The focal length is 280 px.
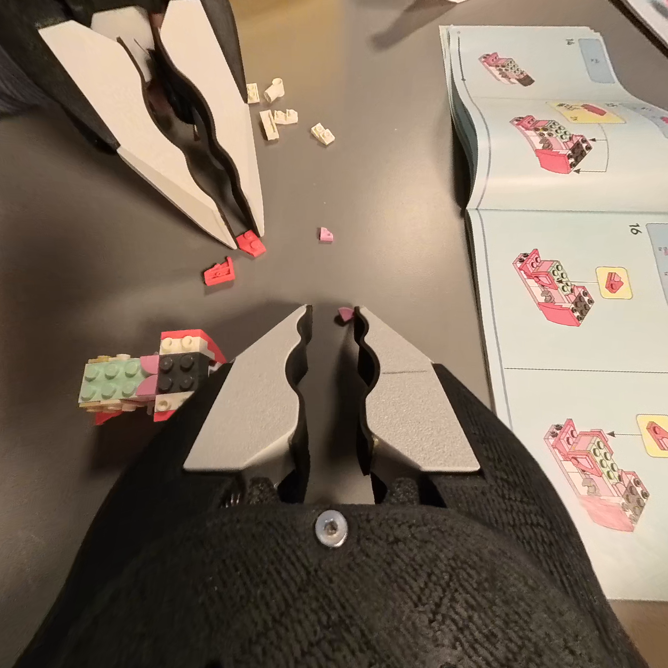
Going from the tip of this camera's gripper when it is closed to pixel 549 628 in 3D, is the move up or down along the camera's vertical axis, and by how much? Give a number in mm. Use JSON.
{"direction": "down", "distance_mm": 55}

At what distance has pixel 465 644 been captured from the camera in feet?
0.125

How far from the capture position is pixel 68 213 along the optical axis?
0.180 meters

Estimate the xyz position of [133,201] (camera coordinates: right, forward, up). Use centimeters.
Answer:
(-13.1, 18.3, 8.6)

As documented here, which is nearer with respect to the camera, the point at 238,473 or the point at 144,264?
the point at 238,473

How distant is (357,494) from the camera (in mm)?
130

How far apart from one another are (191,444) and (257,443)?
0.016m

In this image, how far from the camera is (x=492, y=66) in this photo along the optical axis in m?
0.219

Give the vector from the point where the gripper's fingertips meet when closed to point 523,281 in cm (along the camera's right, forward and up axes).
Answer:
(10.9, 0.7, 1.6)

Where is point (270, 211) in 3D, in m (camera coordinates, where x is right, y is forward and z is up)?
(-0.040, 0.180, 0.079)

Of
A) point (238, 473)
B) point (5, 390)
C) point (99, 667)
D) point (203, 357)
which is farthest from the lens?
point (5, 390)

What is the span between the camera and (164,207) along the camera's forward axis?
0.181 metres

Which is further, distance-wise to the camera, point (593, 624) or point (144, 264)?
point (144, 264)

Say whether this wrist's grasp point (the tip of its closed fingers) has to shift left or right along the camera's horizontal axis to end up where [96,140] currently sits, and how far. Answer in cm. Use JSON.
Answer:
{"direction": "left", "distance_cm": 10.8}

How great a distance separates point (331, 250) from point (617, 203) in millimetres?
176

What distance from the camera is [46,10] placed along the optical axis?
10.6 centimetres

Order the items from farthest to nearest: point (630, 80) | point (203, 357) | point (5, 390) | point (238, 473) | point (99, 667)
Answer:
point (630, 80) → point (5, 390) → point (203, 357) → point (238, 473) → point (99, 667)

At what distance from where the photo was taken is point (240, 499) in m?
0.064

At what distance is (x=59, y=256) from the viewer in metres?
0.170

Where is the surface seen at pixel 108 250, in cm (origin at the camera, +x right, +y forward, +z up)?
(-13.8, 17.1, 5.1)

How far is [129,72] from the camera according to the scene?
0.120 meters

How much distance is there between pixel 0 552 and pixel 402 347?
19.5 cm

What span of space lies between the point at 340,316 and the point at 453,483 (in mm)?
108

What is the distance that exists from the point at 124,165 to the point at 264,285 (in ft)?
0.453

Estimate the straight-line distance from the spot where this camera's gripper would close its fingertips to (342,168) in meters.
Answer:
0.106

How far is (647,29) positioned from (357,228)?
314 mm

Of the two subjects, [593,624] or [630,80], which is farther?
[630,80]
